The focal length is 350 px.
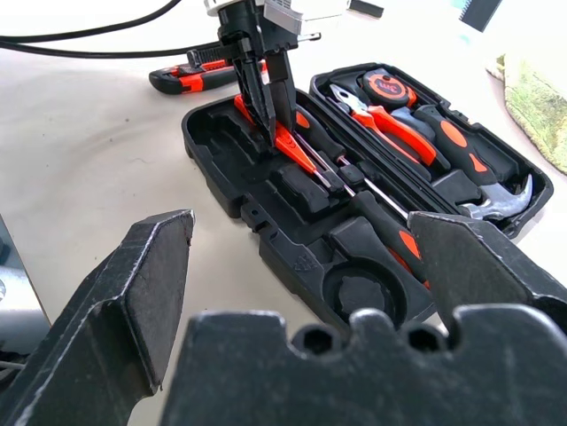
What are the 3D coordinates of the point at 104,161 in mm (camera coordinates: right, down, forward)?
(-144, -42, 285)

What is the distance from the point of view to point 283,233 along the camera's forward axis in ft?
0.794

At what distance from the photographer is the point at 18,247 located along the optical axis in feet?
0.743

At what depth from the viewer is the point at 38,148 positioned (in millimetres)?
282

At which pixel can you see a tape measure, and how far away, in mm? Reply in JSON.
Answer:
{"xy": [385, 87], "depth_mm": 389}

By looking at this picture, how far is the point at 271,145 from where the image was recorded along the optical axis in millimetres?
300

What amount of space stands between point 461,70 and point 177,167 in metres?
0.446

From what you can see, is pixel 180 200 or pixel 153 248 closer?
pixel 153 248

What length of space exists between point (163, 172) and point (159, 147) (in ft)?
0.104

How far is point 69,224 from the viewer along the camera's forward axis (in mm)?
243

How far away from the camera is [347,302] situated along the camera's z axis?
22.3 cm

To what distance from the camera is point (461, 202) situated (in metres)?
0.298

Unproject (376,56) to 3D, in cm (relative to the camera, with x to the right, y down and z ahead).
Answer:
(12.9, -21.0, 46.5)

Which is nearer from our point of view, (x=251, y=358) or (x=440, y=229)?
(x=251, y=358)

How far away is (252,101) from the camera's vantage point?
28.5 cm

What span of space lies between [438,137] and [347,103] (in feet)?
0.320

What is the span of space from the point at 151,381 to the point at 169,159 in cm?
25.4

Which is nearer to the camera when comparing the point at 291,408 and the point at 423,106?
the point at 291,408
